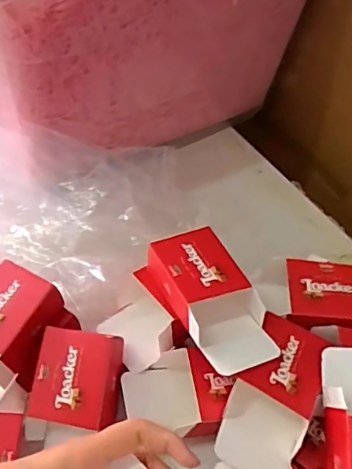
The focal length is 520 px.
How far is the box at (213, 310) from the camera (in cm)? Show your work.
Endpoints: (172, 236), (257, 365)
Real span ≈ 17.1 cm
Apparent span = sqrt((257 - 172)^2 + (365 - 236)^2) = 154 px
Distance = focal length * real span / apparent span = 520 * 17.1 / 154 = 57.7 cm
